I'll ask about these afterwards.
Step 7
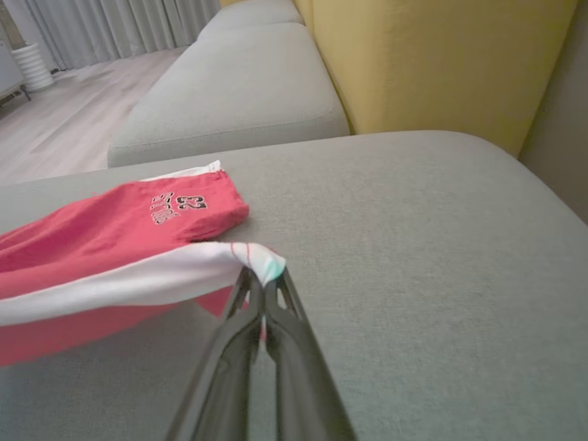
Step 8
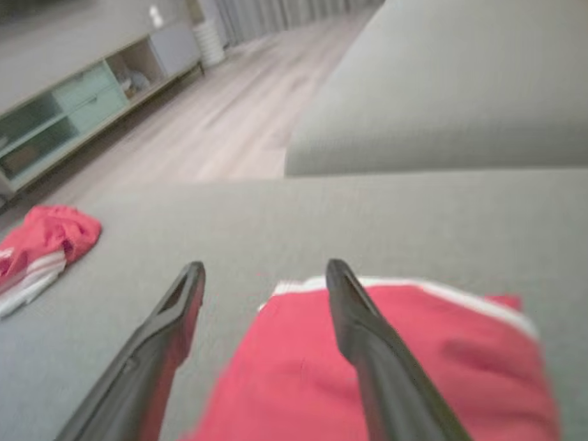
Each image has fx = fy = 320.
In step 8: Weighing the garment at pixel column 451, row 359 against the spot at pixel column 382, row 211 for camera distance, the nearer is the garment at pixel column 451, row 359.
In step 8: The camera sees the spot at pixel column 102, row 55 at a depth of 202 cm.
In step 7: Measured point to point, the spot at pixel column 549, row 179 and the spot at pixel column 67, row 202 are 84 cm apart.
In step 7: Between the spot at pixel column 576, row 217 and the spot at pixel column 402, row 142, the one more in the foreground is the spot at pixel column 576, row 217.
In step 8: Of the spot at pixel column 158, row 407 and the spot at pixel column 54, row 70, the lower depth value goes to the spot at pixel column 158, row 407.
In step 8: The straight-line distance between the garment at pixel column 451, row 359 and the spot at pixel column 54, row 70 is 279 cm.
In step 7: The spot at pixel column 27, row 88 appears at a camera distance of 266 cm.
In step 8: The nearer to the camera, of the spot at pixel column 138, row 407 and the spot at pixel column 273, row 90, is the spot at pixel column 138, row 407.
